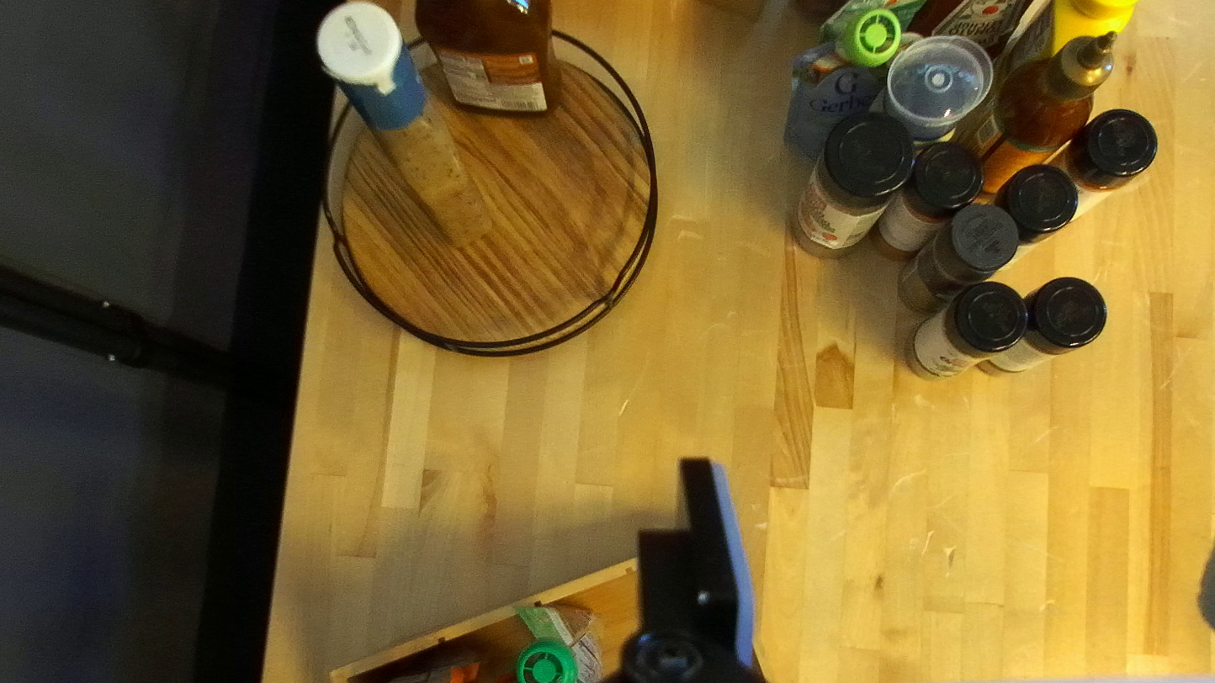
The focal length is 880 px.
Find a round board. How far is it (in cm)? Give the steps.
Pixel: (500, 296)
Endpoints: (490, 115), (499, 352)
Size in pixels = √((499 − 490)² + (352 − 115)²) = 237 px
Physical size ≈ 17.8 cm
Distance from the camera = focal length × physical size / size in pixels = 880 × 17.8 / 237 = 66.1 cm
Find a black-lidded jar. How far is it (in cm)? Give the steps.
Pixel: (971, 248)
Endpoints: (935, 234), (975, 282)
Size in pixels = √((975 − 935)² + (282 − 234)²) = 62 px
Physical size ≈ 3.9 cm
Distance from the camera = focal length × physical size / size in pixels = 880 × 3.9 / 62 = 55.4 cm
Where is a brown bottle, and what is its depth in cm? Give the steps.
Pixel: (483, 8)
Endpoints: (423, 36), (550, 36)
Size in pixels = 550 − 423 = 127 px
Physical size ≈ 8.0 cm
Distance from the camera = focal length × physical size / size in pixels = 880 × 8.0 / 127 = 55.4 cm
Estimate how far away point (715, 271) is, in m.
0.66
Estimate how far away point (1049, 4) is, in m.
0.57
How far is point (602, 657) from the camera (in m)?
0.62
